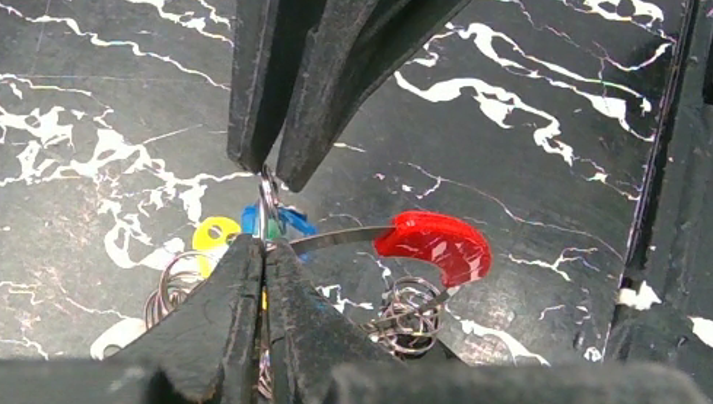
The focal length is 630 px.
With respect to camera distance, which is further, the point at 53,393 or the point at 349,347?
the point at 349,347

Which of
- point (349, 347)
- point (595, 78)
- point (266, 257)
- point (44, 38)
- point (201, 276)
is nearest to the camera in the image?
point (349, 347)

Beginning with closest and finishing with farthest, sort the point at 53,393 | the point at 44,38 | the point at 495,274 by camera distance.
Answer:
the point at 53,393 → the point at 495,274 → the point at 44,38

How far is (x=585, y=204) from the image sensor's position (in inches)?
12.48

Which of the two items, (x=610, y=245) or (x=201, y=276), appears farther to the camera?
(x=610, y=245)

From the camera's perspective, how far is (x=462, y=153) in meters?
0.32

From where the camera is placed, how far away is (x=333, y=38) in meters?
0.12

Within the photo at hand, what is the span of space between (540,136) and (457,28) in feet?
0.26

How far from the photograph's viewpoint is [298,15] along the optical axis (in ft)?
0.43

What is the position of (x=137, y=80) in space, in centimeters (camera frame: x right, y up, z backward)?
(-11.3, 6.2, -31.2)

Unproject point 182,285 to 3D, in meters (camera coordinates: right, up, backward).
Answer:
(-0.075, -0.036, -0.267)

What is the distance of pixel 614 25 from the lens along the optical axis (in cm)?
37.6

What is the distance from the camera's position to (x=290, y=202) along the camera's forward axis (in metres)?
0.29

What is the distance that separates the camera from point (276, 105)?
0.14 m

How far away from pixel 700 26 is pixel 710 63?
0.096 feet

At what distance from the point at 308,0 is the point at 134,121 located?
0.642ft

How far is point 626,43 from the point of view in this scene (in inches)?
14.58

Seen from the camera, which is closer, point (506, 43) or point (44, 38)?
point (44, 38)

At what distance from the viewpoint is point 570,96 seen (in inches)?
13.64

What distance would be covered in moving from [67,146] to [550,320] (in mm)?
235

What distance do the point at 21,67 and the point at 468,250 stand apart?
254 millimetres

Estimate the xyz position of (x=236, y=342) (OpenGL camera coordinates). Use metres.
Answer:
(-0.016, -0.019, -0.085)

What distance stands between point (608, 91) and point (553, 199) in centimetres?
7.9
